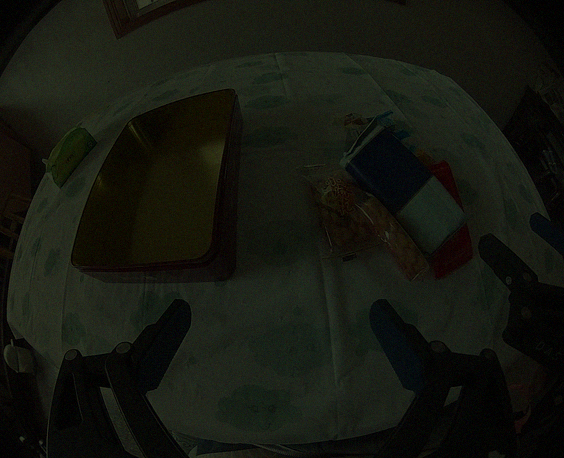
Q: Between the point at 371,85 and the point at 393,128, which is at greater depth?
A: point at 371,85
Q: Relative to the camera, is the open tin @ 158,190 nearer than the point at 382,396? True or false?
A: False.
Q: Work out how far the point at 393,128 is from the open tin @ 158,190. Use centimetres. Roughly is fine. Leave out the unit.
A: 30
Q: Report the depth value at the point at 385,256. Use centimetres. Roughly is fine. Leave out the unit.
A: 18
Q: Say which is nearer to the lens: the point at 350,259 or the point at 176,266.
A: point at 176,266
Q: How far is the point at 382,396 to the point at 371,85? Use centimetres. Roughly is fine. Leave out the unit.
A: 46
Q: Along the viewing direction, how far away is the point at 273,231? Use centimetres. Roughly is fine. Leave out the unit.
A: 19
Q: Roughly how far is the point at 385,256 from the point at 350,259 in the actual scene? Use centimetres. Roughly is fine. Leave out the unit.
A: 4
